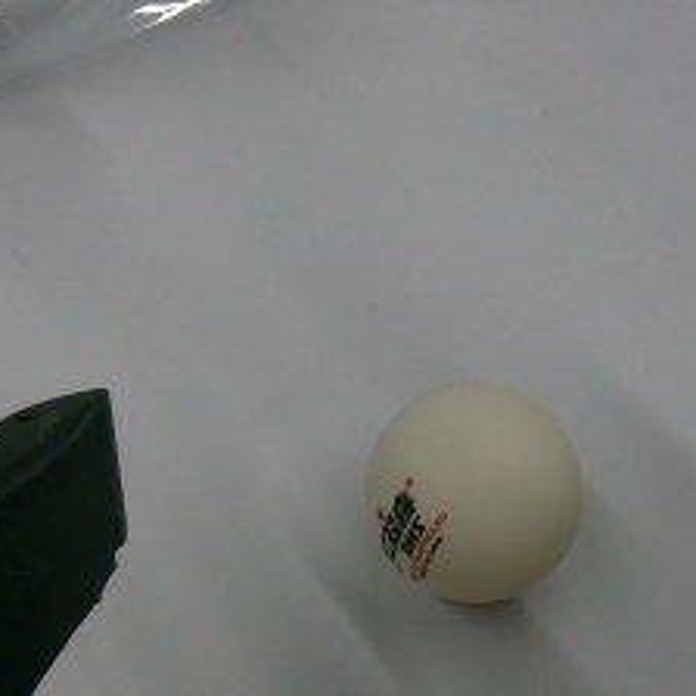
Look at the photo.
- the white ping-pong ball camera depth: 0.108 metres
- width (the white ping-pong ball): 0.036 metres
